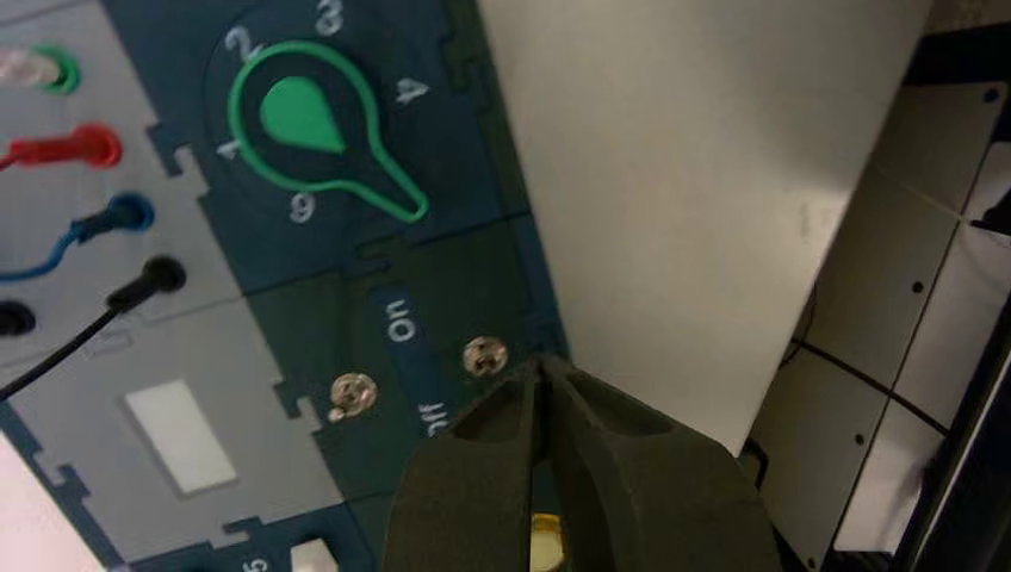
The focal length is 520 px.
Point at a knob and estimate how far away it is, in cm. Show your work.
Pixel: (304, 119)
Opposite edges: (259, 174), (379, 116)
Span in pixels = √((379 − 259)² + (174 − 116)²) = 133 px
Real span ≈ 4.0 cm
Distance = focal length × real span / span in pixels = 520 × 4.0 / 133 = 15.6 cm
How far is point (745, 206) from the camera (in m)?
0.285
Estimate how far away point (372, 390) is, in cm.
20.6
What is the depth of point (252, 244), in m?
0.182
